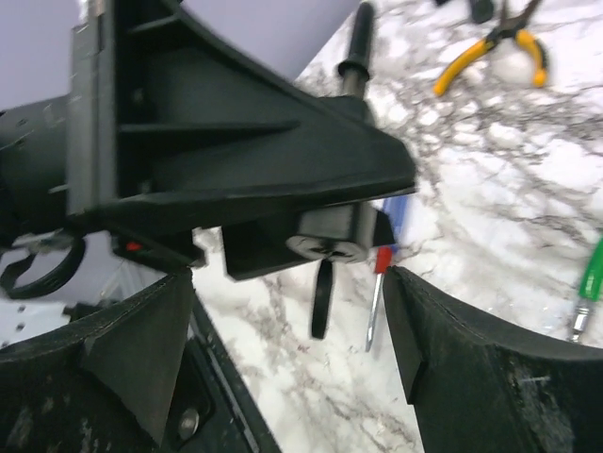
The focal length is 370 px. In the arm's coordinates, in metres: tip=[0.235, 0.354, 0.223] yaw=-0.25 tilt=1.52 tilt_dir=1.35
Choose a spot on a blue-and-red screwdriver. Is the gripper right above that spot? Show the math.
Blue-and-red screwdriver: pixel (394, 205)
Spot straight below the gripper: (289, 277)
Gap right in the picture ≈ -0.004 m
Gap up in the picture ≈ 0.167 m
Picture right, in the arm's axes = (cos(yaw), sin(yaw)) = (cos(-0.25), sin(-0.25)) = (0.969, -0.247)
Picture up, in the arm's axes = (-sin(yaw), cos(yaw)) = (0.247, 0.969)
Move = gap right · picture right + gap up · picture up = -0.004 · (0.969, -0.247) + 0.167 · (0.247, 0.969) = (0.037, 0.163) m
Goal = tip + move = (0.235, 0.354) + (0.037, 0.163) = (0.272, 0.517) m
Length of the move = √(0.037² + 0.163²) = 0.167 m
Lined up (within 0.02 m)? 0.167 ≥ 0.02, so no
